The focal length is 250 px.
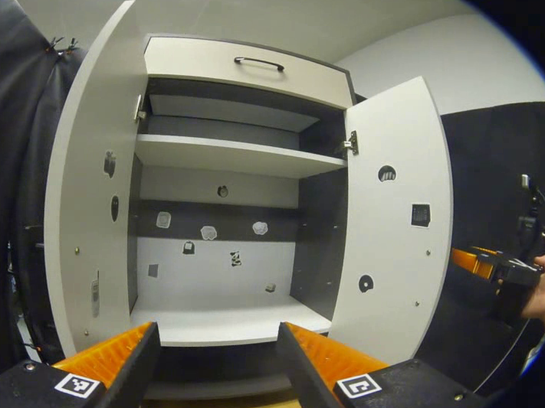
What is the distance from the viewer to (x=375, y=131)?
463 millimetres

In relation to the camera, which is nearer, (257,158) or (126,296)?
(126,296)

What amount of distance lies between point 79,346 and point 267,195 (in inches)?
26.50

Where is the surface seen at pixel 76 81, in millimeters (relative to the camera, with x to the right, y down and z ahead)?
(-156, -126, 133)

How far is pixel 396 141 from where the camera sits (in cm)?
41.1

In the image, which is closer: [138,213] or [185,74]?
[185,74]

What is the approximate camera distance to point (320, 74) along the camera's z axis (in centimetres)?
53.2

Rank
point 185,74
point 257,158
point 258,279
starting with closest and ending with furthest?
point 185,74 → point 257,158 → point 258,279

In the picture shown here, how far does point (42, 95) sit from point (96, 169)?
0.753 meters

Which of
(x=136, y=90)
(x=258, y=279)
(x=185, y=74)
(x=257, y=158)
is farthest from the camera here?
(x=258, y=279)

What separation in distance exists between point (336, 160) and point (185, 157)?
0.349 metres

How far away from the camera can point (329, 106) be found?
54.9cm

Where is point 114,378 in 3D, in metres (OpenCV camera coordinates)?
(-0.059, 0.082, 0.059)

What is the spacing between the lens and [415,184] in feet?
1.216

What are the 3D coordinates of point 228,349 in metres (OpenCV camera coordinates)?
(-0.116, 0.519, 0.636)

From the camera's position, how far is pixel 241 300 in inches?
26.97

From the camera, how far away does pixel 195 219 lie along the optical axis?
2.164 feet

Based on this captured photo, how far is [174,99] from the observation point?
51.1 centimetres

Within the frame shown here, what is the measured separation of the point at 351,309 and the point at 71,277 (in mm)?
508

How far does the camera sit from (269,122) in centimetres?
70.4

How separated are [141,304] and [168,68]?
662mm

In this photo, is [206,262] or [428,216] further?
[206,262]

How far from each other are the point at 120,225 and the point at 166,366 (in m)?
0.507
